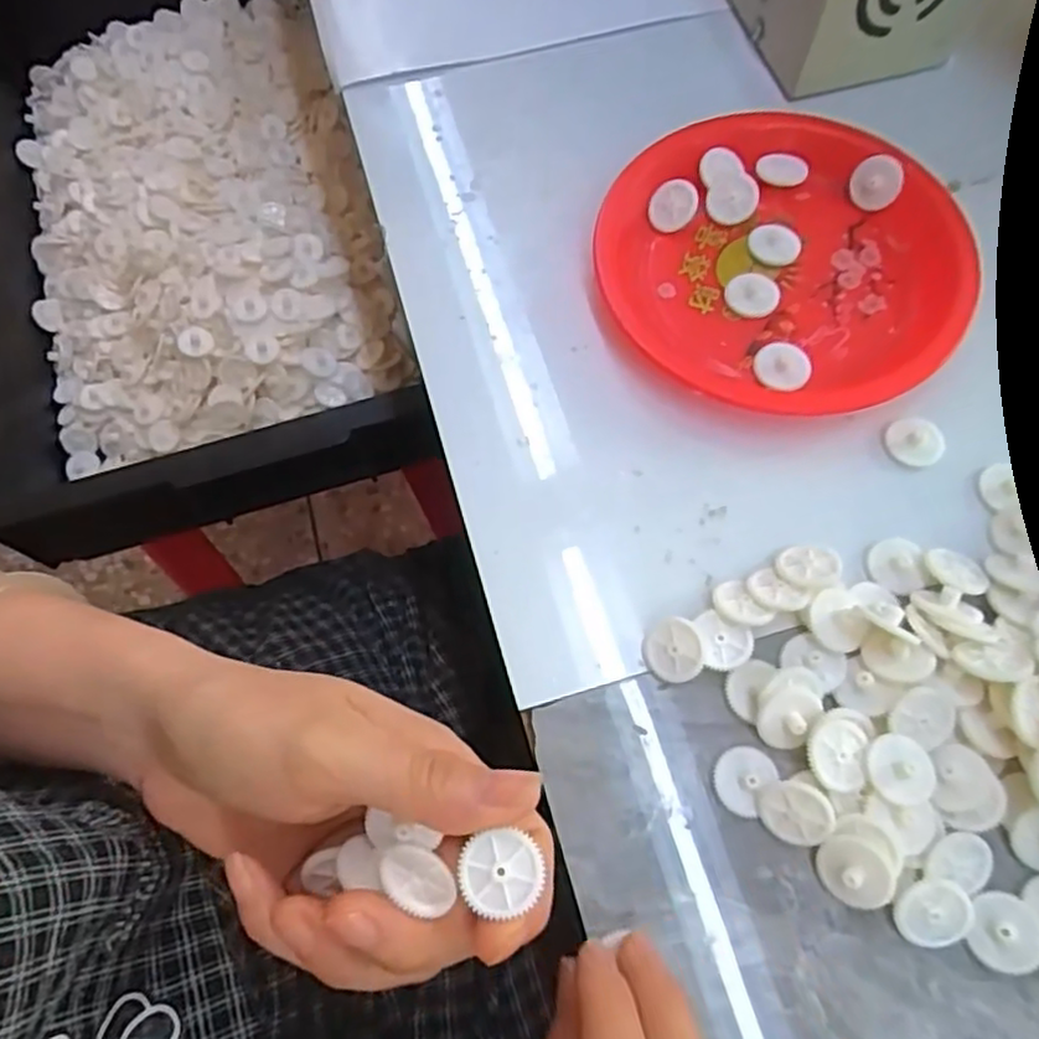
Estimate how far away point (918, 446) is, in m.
0.293
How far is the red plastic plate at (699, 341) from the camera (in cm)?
32.4
